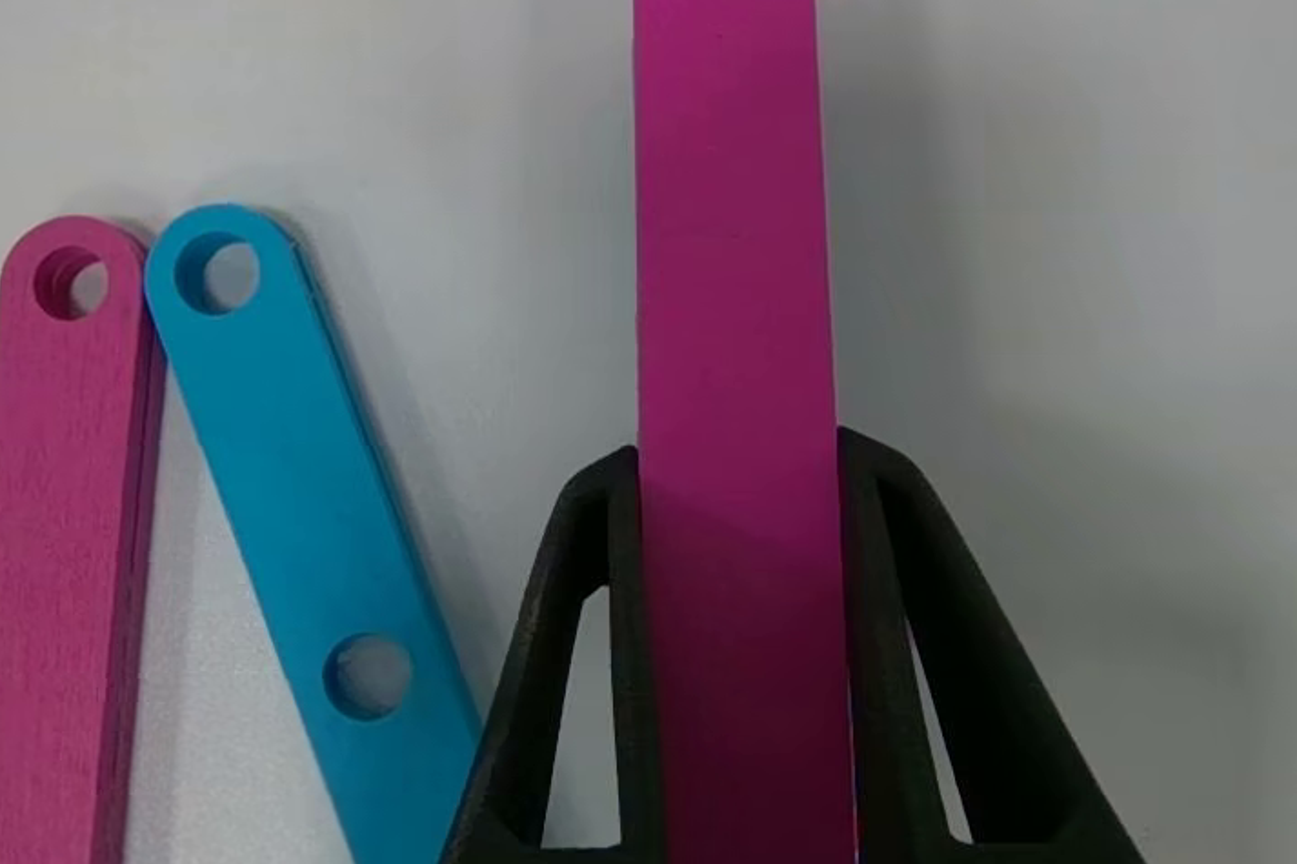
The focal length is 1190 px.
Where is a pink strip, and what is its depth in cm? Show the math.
Location: (737, 466)
Edge pixels: (639, 465), (836, 454)
Apparent size = sqrt((836 - 639)^2 + (465 - 454)^2) = 197 px
Real size ≈ 2.0 cm
Distance = focal length * real size / apparent size = 1190 * 2.0 / 197 = 12.1 cm
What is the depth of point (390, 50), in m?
0.148
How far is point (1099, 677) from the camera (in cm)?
13.7
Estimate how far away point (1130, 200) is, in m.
0.143
